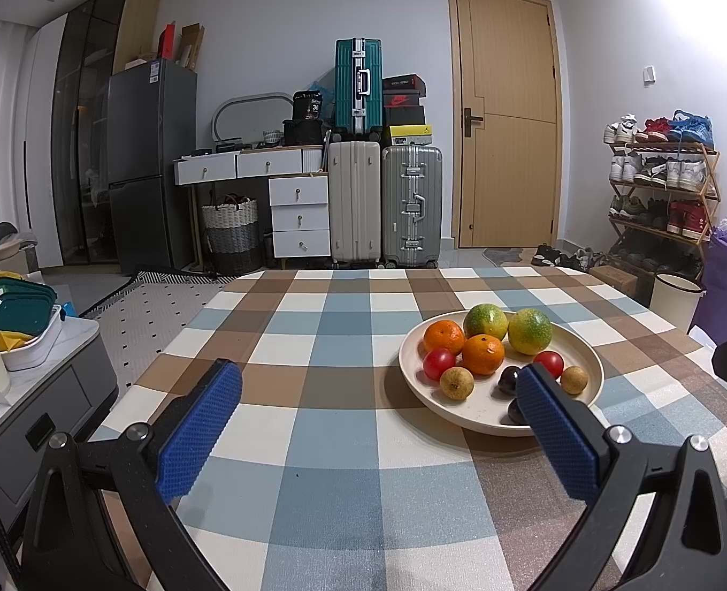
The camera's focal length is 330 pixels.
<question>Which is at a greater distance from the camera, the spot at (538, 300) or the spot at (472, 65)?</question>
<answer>the spot at (472, 65)</answer>
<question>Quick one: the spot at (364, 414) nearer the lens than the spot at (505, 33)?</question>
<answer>yes</answer>
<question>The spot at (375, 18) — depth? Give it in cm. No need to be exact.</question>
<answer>178 centimeters</answer>
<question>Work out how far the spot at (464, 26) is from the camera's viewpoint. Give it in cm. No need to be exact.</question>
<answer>180 centimeters</answer>
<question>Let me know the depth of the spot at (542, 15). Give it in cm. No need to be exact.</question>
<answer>170 centimeters</answer>
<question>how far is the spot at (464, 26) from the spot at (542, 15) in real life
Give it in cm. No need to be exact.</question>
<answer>82 centimeters</answer>
